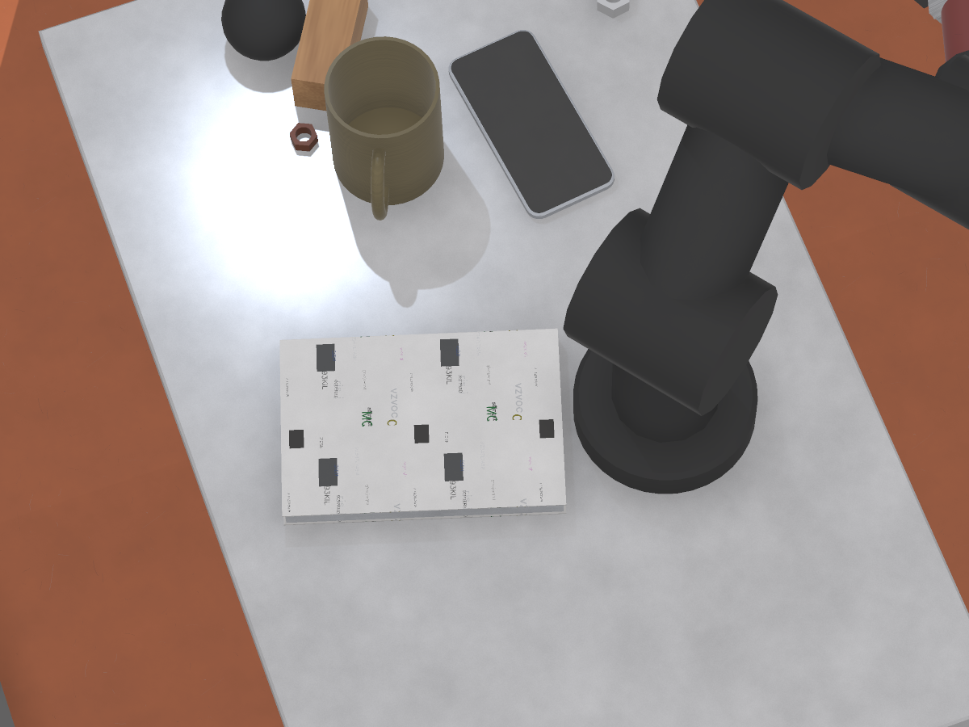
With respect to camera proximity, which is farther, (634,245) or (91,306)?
(91,306)

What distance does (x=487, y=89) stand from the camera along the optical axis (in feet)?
9.353

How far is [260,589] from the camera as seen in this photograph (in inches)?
105.94

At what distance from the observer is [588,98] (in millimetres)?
2855

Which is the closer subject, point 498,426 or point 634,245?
point 634,245

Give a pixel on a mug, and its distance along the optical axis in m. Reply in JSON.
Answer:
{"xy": [384, 121], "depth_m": 2.846}

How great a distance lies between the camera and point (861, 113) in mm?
2458

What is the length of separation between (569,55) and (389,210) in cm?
19.6

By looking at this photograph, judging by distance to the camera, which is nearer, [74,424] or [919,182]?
[919,182]

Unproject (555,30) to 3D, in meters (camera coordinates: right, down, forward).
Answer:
(0.056, -0.265, 2.881)

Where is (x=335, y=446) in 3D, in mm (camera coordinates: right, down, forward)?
(-112, 62, 2717)

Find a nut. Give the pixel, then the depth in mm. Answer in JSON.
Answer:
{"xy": [300, 130], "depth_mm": 2842}

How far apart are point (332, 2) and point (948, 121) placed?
0.579 metres

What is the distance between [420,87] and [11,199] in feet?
2.866

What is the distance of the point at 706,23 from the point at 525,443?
42.0 centimetres

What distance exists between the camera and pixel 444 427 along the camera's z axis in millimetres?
2722

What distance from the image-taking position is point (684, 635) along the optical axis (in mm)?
2669

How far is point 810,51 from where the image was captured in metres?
2.423

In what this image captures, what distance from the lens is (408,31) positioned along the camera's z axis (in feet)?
9.459
